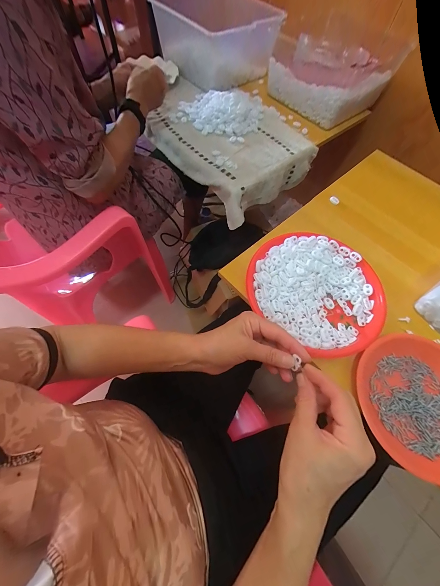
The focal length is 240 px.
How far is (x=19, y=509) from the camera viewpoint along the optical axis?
165mm

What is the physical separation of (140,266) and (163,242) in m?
0.14

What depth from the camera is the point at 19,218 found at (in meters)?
0.46

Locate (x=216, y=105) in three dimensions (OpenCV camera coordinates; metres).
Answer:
(-0.010, -0.473, 0.601)

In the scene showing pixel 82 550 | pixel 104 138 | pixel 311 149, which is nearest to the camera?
pixel 82 550

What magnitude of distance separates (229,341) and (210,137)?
564 mm

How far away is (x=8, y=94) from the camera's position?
11.43 inches

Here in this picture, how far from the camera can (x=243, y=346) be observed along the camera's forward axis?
0.27 meters

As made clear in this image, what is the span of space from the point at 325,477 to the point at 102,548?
0.618 feet

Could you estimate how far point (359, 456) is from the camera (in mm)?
196

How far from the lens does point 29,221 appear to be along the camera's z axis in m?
0.47

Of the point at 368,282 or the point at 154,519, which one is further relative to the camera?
the point at 368,282

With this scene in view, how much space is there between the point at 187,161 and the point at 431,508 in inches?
46.35

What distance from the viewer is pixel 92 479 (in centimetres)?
22.5

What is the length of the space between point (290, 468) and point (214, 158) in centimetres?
60.4

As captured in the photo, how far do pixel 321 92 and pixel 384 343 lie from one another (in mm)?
625

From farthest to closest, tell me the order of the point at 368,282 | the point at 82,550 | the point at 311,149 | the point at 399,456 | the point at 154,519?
the point at 311,149, the point at 368,282, the point at 399,456, the point at 154,519, the point at 82,550

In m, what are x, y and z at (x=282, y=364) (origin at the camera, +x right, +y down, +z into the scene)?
(0.072, 0.082, 0.272)

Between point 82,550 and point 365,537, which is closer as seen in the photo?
point 82,550

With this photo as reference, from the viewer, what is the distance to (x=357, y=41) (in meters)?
0.63

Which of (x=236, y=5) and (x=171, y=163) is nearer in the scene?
(x=171, y=163)

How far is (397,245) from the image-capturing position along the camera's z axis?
535 millimetres

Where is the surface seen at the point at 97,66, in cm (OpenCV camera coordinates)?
(-62.3, -114.8, 120.8)
